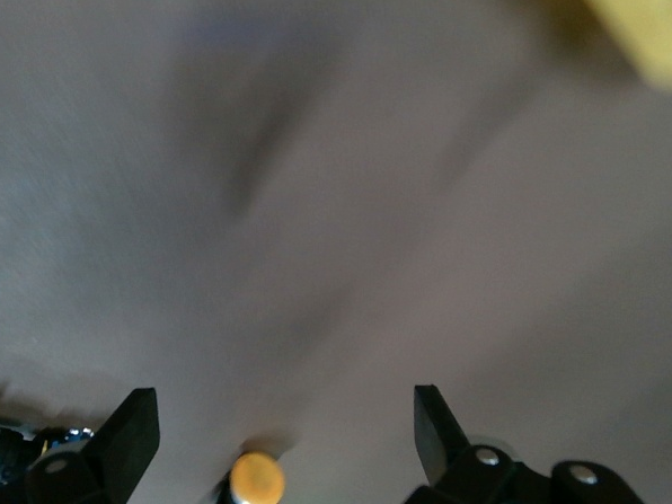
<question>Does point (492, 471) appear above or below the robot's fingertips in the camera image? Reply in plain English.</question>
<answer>Point (492, 471) appears below the robot's fingertips in the camera image.</answer>
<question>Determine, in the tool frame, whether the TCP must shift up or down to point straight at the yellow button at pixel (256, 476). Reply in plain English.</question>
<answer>The gripper should go down.</answer>
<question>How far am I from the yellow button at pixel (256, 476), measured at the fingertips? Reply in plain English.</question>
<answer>I estimate 17.4cm.</answer>
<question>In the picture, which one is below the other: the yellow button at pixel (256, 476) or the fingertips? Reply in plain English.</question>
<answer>In the picture, the yellow button at pixel (256, 476) is below the fingertips.</answer>
